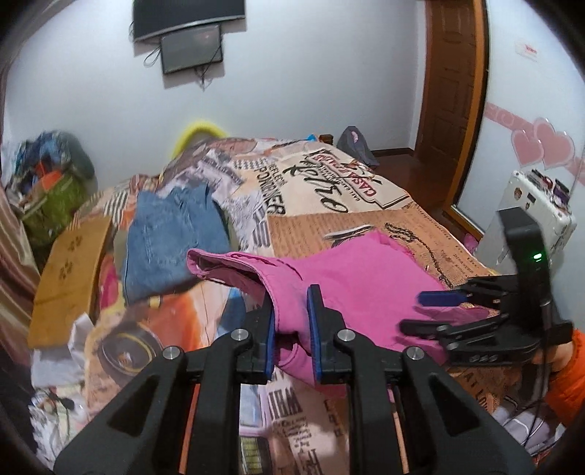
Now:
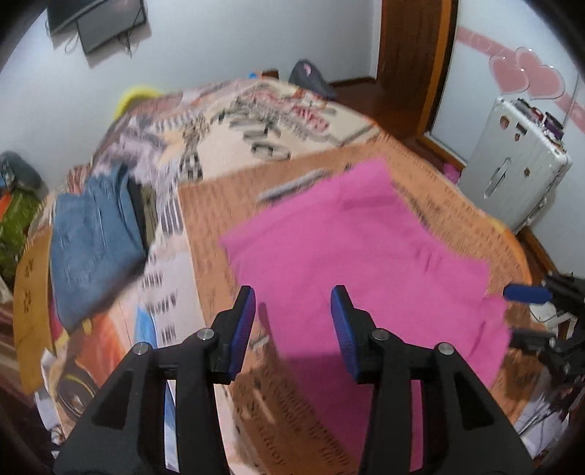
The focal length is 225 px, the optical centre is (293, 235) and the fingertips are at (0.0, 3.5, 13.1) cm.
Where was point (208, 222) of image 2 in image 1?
[289, 243]
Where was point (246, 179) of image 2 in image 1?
[317, 221]
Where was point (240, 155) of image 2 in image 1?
[313, 202]
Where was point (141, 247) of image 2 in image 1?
[232, 250]
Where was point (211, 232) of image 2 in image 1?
[292, 251]
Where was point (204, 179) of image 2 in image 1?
[286, 214]
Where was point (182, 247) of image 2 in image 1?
[269, 256]
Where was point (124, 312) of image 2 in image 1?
[204, 297]
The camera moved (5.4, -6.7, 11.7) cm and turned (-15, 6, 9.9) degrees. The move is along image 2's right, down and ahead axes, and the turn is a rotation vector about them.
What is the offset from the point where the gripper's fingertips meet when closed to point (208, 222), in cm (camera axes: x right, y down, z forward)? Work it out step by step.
Same point in image 1: (289, 243)
Lens distortion: too large to triangulate
Depth ~ 27.3 cm
Right of the camera ~ -10.8 cm
Down from the camera ~ -1.7 cm
Offset = (right, down, depth) - fingertips = (-10.8, -1.7, 27.3) - (0.0, 3.5, 13.1) = (-10.8, -5.2, 14.2) cm
Would closing now pinch that exact spot? no
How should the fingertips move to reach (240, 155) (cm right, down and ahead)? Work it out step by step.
Same point in image 1: (313, 202)
Lens distortion: too large to triangulate
Depth ~ 33.1 cm
Right of the camera ~ -8.3 cm
Down from the camera ~ -12.6 cm
Offset = (right, down, depth) - fingertips = (-8.3, -12.6, 33.1) - (0.0, 3.5, 13.1) = (-8.3, -16.1, 20.0) cm
Would closing now pinch that exact spot? no
